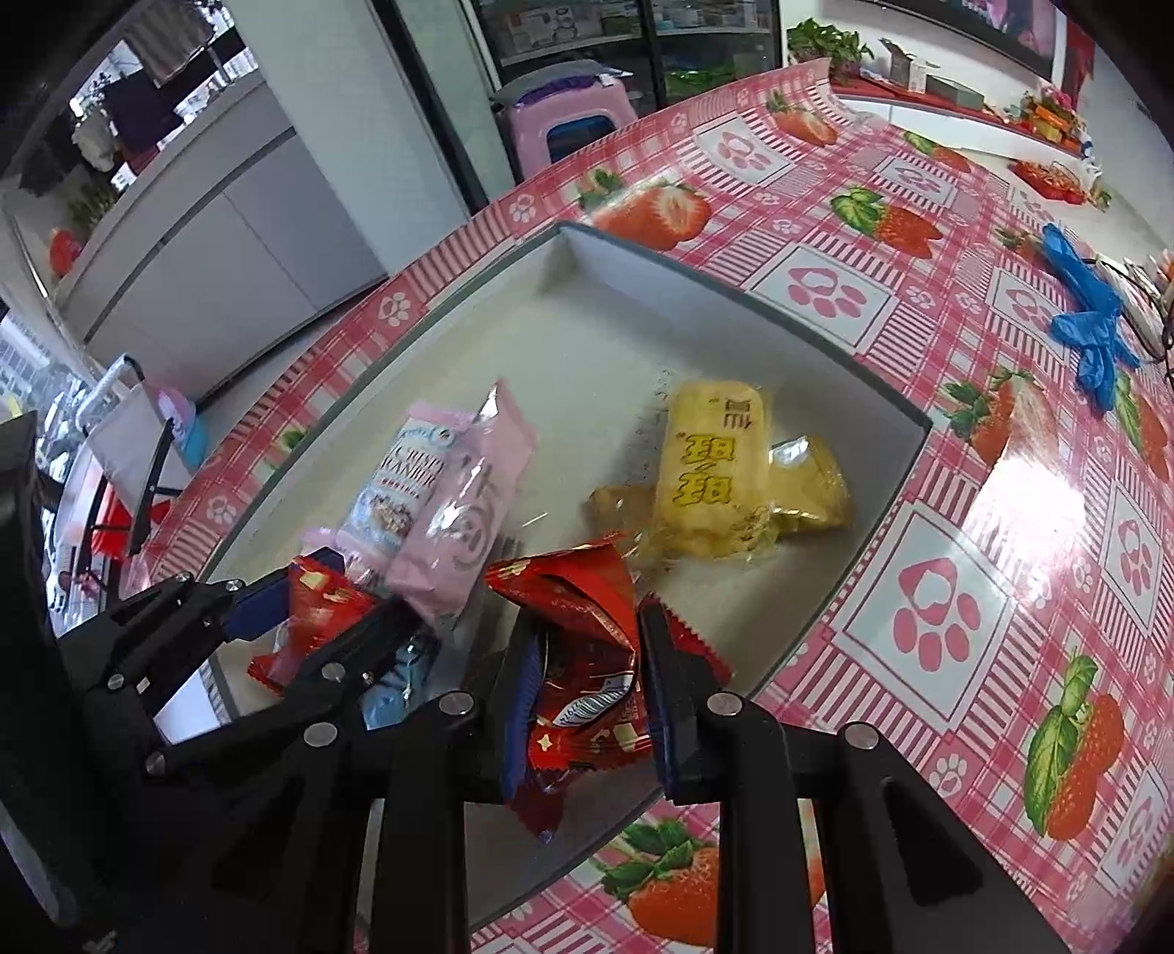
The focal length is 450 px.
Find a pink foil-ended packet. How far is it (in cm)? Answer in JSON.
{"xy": [438, 564], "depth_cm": 14.6}
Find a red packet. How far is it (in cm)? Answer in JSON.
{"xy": [328, 604], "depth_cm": 13.4}
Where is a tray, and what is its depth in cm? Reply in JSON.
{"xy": [588, 323], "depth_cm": 21.7}
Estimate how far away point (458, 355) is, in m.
0.223
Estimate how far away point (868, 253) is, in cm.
21.5
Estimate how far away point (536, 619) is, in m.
0.109
